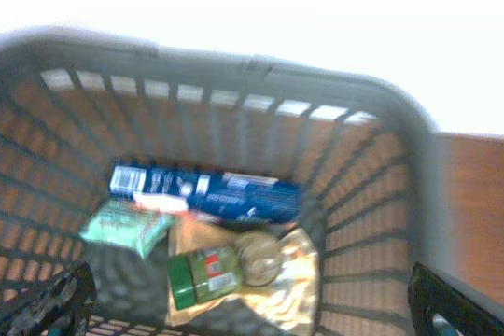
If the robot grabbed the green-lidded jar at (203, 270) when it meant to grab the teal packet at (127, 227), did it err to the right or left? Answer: Right
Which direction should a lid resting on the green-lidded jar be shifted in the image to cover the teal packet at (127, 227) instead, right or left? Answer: Left
